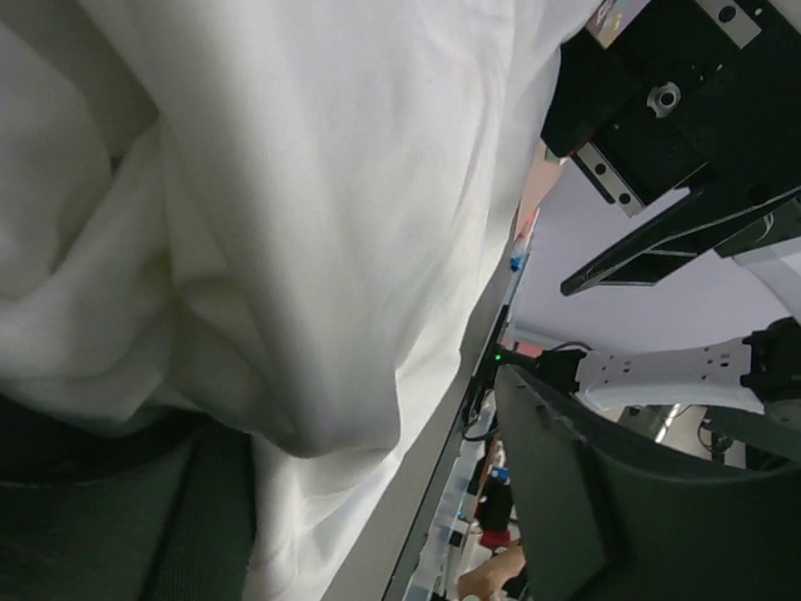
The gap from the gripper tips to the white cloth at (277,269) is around 0.077 m.
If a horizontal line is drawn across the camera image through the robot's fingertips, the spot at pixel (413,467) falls below it.
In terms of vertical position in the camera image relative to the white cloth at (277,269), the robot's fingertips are further down.
